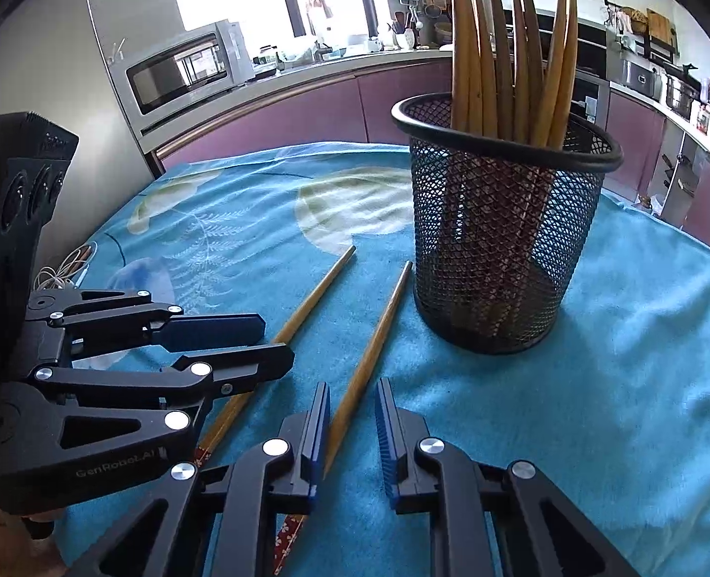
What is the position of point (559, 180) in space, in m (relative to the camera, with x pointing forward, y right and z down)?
(0.071, 0.060, -0.033)

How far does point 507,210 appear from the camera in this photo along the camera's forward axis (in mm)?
83

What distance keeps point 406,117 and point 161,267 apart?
0.792 ft

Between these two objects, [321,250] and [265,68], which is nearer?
[321,250]

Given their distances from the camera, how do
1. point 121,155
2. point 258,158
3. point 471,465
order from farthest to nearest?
point 121,155 > point 258,158 > point 471,465

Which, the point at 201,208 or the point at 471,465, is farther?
the point at 201,208

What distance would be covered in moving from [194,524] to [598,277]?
0.229m

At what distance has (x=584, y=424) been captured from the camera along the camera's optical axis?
0.095 meters

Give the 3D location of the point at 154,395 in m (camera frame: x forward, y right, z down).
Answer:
(0.075, -0.063, 0.032)

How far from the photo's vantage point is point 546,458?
0.296 feet

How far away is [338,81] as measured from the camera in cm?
84.9

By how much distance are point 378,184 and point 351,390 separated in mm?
188

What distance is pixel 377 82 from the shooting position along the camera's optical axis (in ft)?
3.219

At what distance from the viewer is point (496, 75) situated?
0.354 ft

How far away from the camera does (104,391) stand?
0.215ft

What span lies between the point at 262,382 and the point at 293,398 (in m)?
0.020

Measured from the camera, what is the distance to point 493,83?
109mm

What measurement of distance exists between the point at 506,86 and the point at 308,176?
0.218m

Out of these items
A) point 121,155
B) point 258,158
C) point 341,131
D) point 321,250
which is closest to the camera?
point 321,250

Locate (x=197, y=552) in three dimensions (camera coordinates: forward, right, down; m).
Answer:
(0.044, -0.038, 0.063)

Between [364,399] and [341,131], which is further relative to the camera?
[341,131]

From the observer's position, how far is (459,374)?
12.6cm

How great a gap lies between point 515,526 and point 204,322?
0.148m
